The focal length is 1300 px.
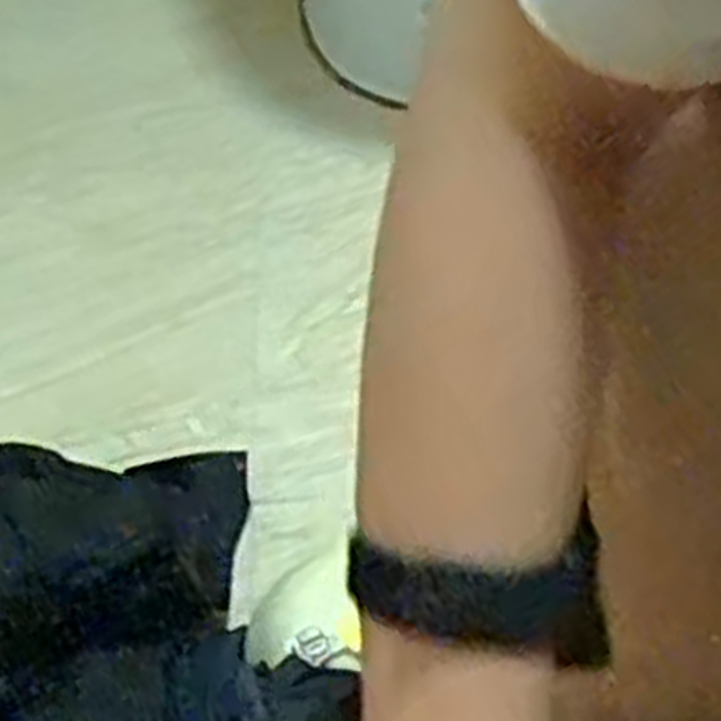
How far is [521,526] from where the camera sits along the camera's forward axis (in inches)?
14.48

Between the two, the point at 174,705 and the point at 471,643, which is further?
the point at 174,705

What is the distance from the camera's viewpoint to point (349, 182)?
0.93 m

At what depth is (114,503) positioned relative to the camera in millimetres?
720

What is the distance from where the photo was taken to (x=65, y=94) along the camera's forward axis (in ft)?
3.38

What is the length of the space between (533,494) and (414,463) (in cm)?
3.4

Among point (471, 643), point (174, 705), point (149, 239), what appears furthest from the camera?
point (149, 239)

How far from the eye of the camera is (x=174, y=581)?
0.71 m

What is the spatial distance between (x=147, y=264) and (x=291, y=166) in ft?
0.44

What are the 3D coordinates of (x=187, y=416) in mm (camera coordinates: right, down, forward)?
(-108, 34, 811)

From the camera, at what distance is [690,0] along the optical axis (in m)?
0.28

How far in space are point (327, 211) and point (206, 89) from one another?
19.1cm

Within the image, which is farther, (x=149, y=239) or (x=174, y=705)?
(x=149, y=239)

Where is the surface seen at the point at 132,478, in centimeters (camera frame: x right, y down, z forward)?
(-12.9, 6.6, 73.7)

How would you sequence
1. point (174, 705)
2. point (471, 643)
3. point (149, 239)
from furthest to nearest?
point (149, 239) → point (174, 705) → point (471, 643)

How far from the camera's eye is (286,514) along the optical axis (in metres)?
0.75

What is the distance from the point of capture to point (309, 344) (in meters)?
0.84

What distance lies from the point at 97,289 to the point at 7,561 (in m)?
0.27

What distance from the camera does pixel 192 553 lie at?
717 millimetres

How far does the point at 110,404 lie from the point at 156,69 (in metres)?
0.36

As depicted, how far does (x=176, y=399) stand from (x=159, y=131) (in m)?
0.27

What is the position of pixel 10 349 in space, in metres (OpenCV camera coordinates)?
(-0.229, -0.007, 0.846)
